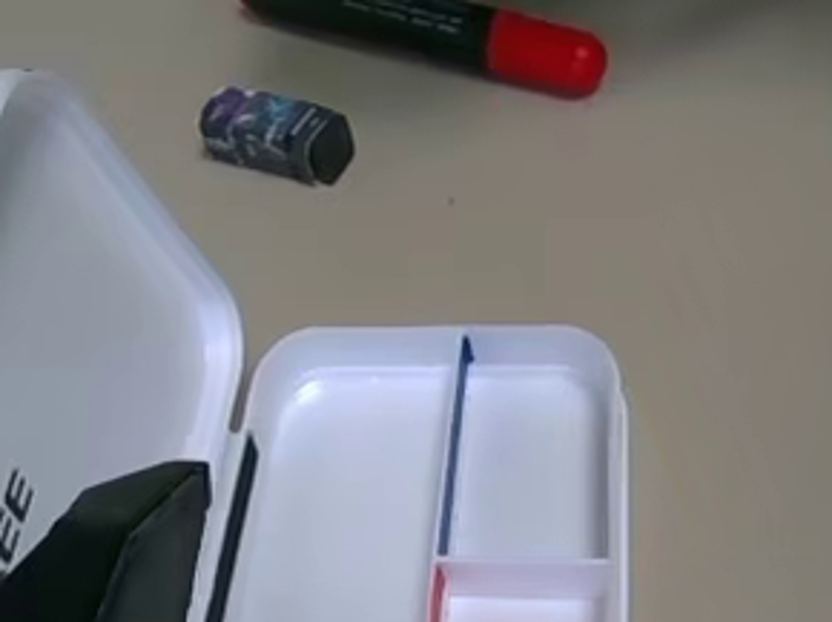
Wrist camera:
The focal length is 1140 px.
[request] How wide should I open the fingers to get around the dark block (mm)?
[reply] 22mm.
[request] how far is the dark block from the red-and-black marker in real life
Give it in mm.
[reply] 58mm.
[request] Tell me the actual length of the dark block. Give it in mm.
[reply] 44mm.
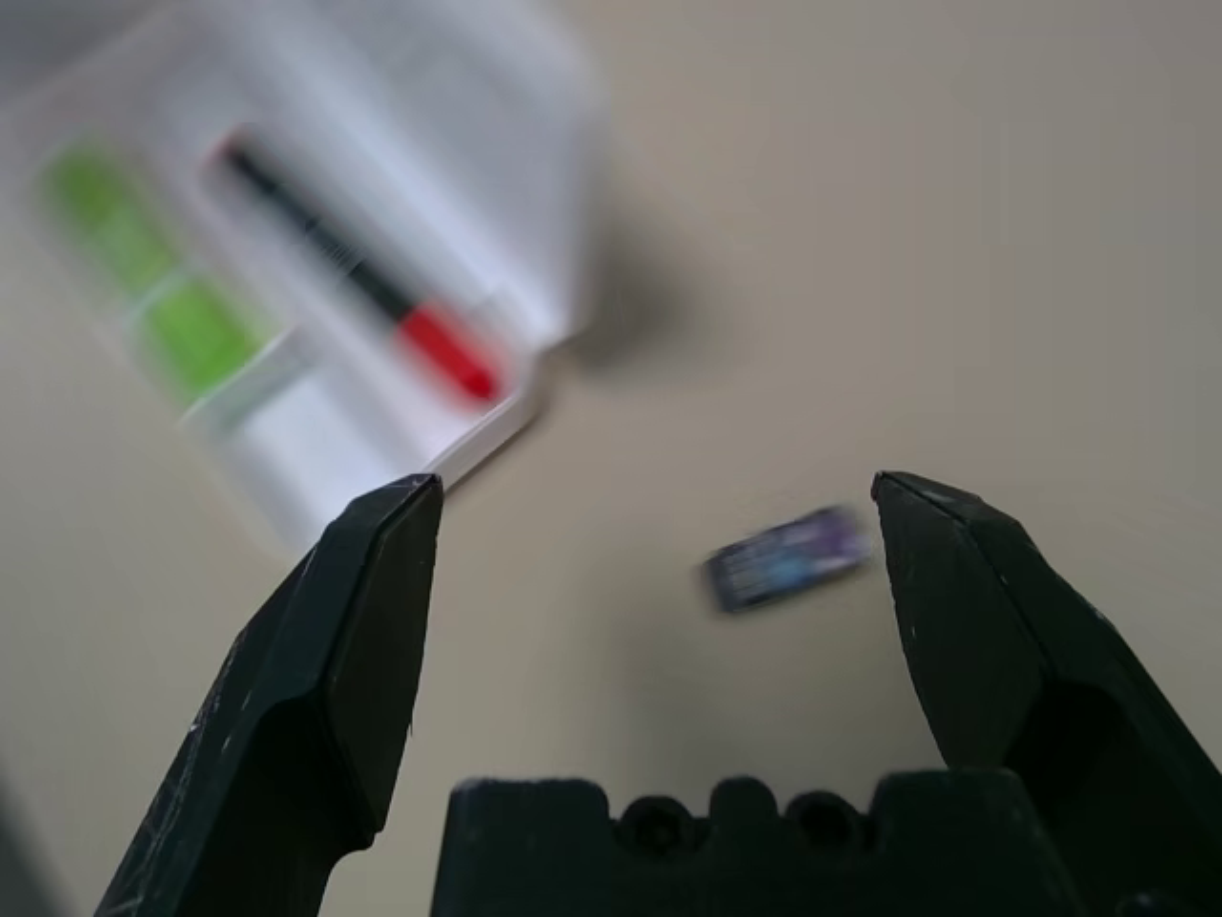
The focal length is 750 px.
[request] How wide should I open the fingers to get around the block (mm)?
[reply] 18mm.
